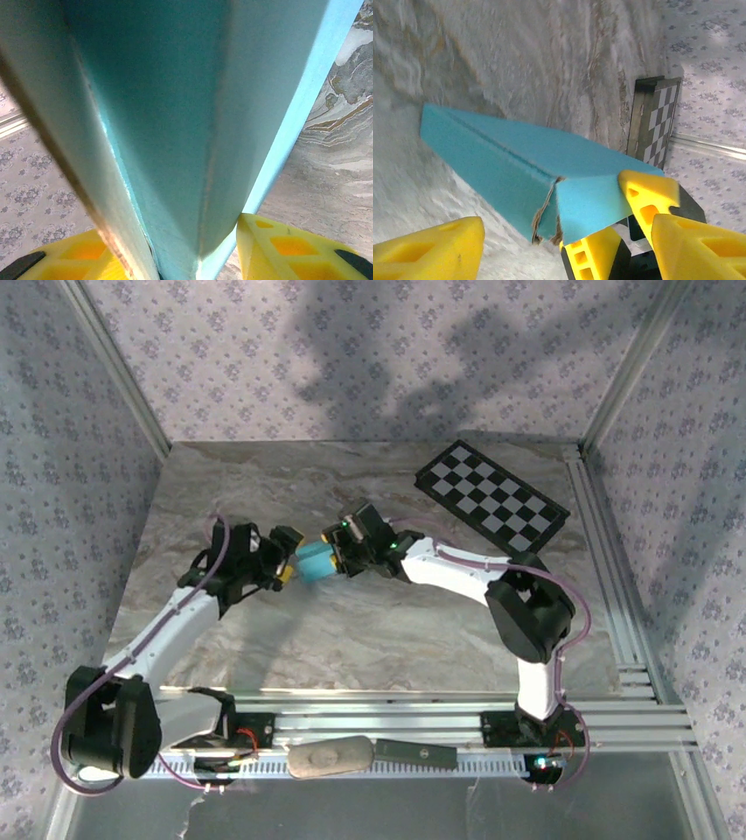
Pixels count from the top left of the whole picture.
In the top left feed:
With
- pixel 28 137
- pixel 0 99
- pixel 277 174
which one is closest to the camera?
pixel 277 174

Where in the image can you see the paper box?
(175, 116)

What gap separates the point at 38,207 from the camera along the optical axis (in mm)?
522

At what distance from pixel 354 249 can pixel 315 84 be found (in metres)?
0.147

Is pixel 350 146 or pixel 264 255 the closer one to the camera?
pixel 264 255

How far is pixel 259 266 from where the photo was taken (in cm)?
6.4

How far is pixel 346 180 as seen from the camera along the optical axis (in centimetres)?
15.9

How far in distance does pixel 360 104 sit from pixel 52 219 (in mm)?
602

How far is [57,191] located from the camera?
549 millimetres

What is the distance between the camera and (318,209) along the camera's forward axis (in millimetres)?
193

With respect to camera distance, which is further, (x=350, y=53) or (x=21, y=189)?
(x=21, y=189)

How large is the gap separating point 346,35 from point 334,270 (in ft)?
0.377

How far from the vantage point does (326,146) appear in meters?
0.157

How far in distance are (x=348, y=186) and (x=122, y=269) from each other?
16.4cm

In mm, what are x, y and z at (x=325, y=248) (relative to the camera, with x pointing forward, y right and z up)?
(63, 39, -30)

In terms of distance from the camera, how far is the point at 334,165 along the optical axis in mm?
160

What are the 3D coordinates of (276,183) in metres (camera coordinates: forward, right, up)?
(0.214, 0.084, -0.040)

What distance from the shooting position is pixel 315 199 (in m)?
0.190
